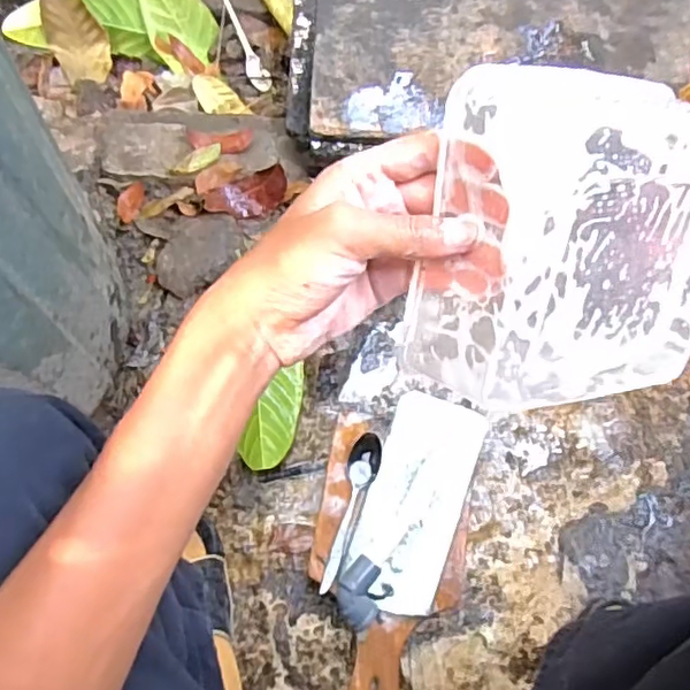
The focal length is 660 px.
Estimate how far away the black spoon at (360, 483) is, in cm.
72.0
